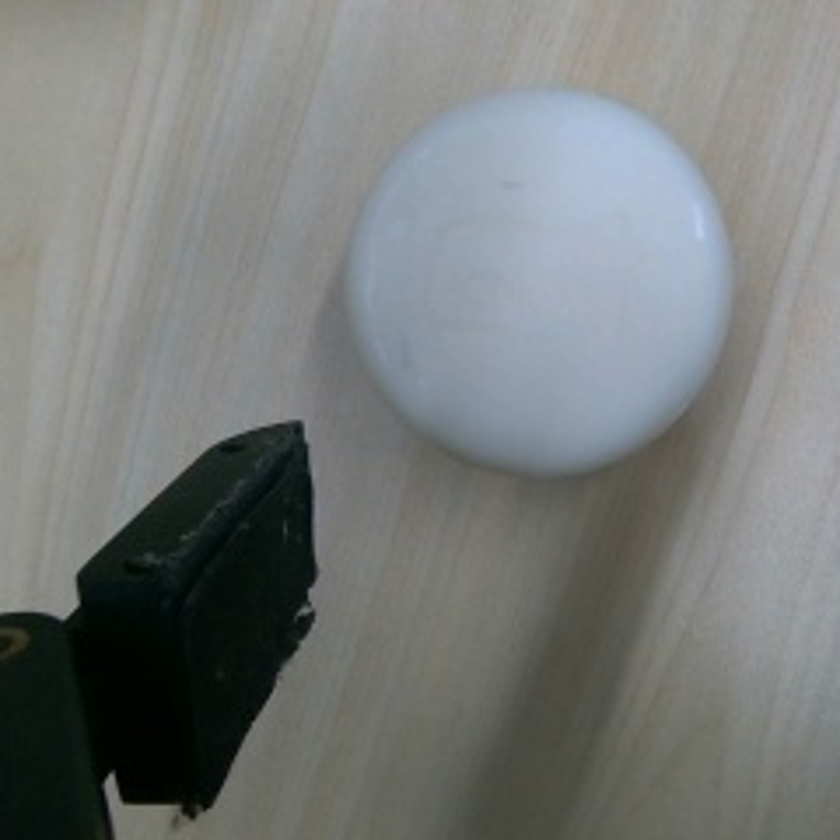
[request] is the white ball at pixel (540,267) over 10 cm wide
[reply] No
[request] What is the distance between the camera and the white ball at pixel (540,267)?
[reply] Around 0.119 m
